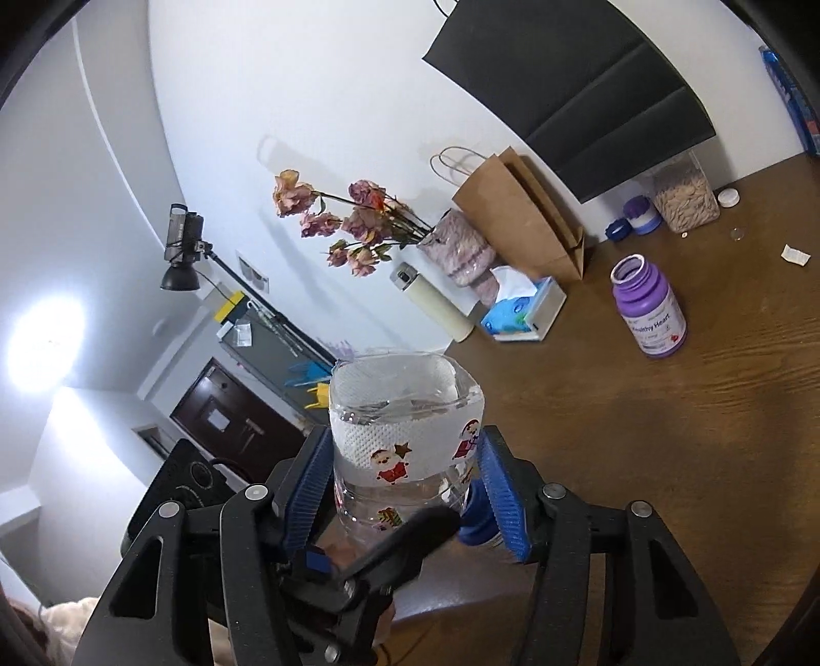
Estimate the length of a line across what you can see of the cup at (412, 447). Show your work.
Physical size ≈ 5.3 cm
Endpoints: (334, 453), (476, 443)
Size in pixels = sqrt((476 - 334)^2 + (453 - 443)^2) = 142 px
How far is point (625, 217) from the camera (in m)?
0.434
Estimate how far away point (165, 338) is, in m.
3.341
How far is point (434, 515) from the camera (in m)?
0.096
